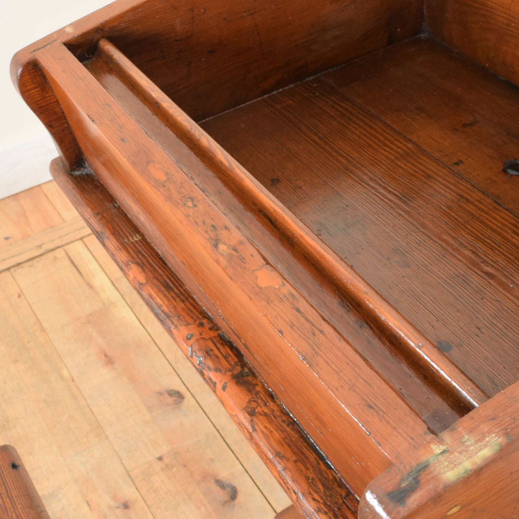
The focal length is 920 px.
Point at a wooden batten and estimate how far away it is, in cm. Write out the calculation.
Position in the image: (233, 304)
Edge pixels: (37, 54), (402, 465)
Apparent size = sqrt((402 - 37)**2 + (465 - 54)**2) = 550 px
Real size ~ 48.0 cm
Depth = focal length * real size / apparent size = 920 * 48.0 / 550 = 80.3 cm
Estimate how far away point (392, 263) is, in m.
1.031
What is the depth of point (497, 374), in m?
0.912
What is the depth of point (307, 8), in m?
1.215
